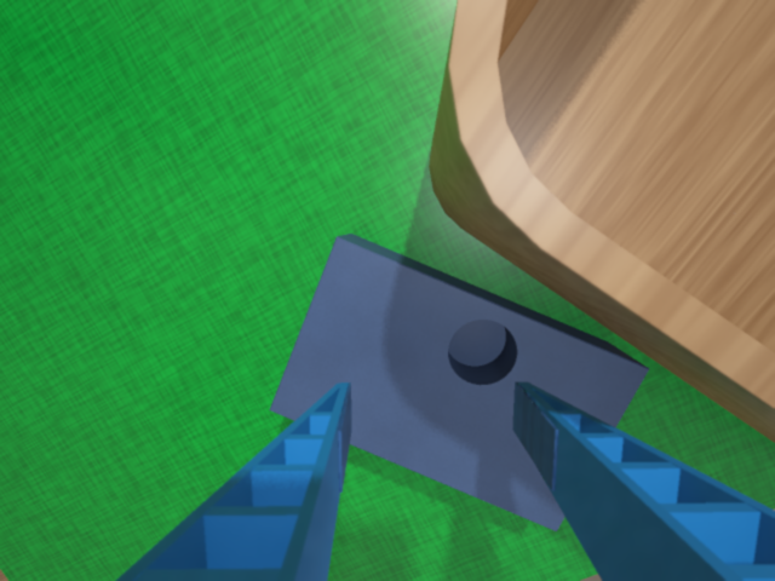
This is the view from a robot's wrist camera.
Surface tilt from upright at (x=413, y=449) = 90 deg
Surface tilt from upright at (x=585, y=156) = 90 deg
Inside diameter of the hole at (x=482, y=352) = 3 centimeters
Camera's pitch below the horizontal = 79 deg
